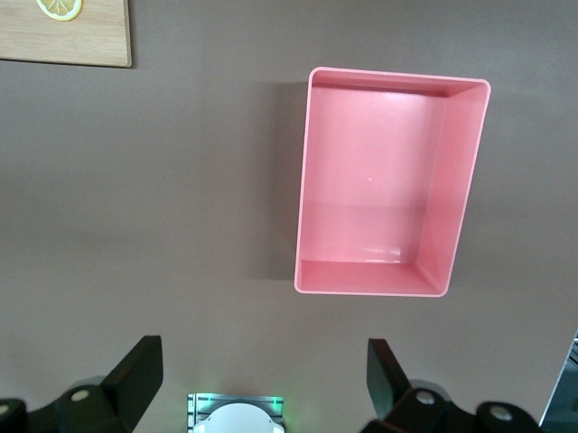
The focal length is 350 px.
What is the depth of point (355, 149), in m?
0.570
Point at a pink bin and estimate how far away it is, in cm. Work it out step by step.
Location: (392, 139)
Opposite edges: (301, 179), (468, 191)
Size in the image = sqrt((468 - 301)^2 + (191 - 179)^2) = 167 px
Real size: about 25.2 cm
Distance from the camera = focal length * real size / size in the image = 350 * 25.2 / 167 = 52.8 cm
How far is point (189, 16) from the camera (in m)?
0.503
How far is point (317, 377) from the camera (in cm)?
70.5
